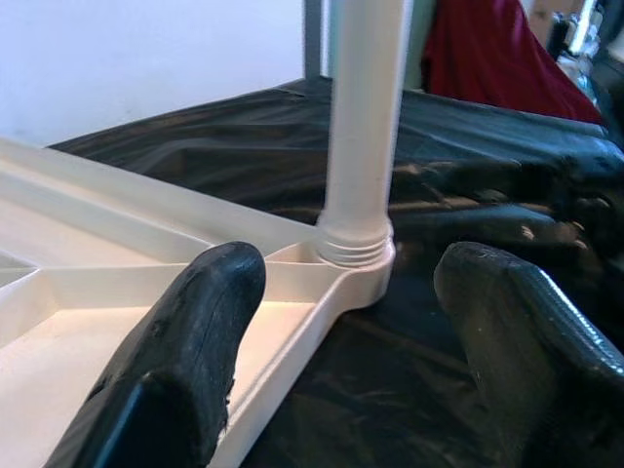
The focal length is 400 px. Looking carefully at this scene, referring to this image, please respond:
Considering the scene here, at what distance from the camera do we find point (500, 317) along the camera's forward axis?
0.243 ft

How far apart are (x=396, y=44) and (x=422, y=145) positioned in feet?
1.09

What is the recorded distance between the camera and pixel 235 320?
7.8 cm

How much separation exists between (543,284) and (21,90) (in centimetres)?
69.0

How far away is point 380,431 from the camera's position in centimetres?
17.7

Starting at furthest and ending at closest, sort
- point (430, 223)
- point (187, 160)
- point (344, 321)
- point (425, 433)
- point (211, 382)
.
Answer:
point (187, 160) → point (430, 223) → point (344, 321) → point (425, 433) → point (211, 382)

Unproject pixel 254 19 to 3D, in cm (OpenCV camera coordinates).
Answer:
(-13.3, -45.3, 84.1)

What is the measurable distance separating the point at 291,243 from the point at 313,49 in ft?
2.65

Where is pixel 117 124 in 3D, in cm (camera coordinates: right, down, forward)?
(-34.1, -18.6, 67.4)

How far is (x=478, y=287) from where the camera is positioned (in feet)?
0.27

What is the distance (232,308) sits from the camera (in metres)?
0.08

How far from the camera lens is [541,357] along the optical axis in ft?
0.21

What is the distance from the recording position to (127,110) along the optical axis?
0.68 m

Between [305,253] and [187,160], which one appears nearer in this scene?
[305,253]

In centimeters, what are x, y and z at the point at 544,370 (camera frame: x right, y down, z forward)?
(3.6, 2.2, 6.3)

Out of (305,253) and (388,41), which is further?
(305,253)

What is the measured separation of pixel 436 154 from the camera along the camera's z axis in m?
0.48

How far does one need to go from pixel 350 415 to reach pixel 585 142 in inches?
20.45

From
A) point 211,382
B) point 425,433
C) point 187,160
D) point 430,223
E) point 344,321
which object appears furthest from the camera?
point 187,160

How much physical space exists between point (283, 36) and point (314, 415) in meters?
0.90

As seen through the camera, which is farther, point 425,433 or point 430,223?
point 430,223

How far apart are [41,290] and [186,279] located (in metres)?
0.20

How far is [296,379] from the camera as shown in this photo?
0.653 feet
